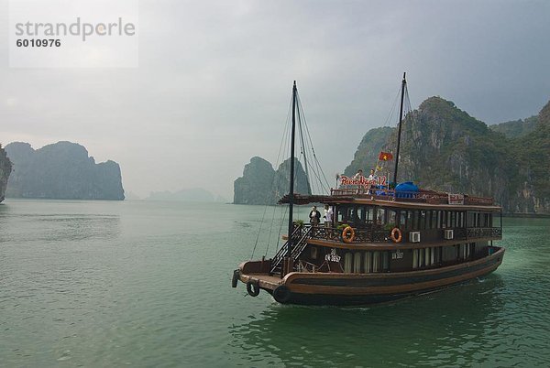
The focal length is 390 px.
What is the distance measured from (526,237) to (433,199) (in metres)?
52.3

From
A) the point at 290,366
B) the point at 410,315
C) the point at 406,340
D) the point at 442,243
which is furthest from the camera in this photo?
the point at 442,243

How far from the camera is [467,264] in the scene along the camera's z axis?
78.1 ft

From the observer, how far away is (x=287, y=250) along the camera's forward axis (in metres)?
19.1

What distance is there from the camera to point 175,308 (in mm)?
19156

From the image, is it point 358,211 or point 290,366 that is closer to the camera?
point 290,366

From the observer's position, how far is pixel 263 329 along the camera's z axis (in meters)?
16.0

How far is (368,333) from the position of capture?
15.3 metres

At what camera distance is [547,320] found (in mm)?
17953

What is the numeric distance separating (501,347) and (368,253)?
6.32m

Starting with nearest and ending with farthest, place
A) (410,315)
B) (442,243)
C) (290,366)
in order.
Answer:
(290,366), (410,315), (442,243)

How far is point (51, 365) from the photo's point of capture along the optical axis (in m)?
12.4

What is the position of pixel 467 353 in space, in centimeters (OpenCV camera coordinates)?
(683, 602, 1384)

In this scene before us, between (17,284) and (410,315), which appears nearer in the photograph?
(410,315)

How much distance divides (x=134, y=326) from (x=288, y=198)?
8616mm

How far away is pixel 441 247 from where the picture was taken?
22703mm

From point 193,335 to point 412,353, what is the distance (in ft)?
26.6

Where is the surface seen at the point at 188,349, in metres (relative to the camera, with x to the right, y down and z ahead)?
(-3.07, 5.86, 13.84)

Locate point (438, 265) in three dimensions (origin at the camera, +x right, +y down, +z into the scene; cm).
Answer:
(939, 471, 2244)

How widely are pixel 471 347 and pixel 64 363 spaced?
14.1m

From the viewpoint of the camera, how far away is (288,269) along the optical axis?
17453mm

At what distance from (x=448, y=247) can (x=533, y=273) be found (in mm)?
12118

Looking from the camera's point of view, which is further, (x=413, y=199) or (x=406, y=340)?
(x=413, y=199)
